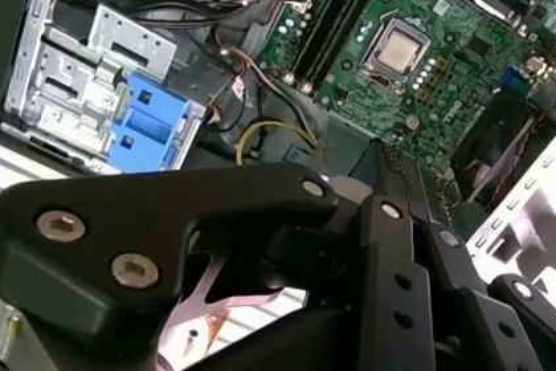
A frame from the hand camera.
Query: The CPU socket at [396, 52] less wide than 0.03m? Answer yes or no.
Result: no
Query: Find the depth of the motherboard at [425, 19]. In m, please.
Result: 0.511m
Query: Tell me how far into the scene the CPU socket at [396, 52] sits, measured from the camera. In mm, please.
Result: 521mm
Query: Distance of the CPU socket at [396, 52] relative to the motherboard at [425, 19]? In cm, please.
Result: 4.2cm
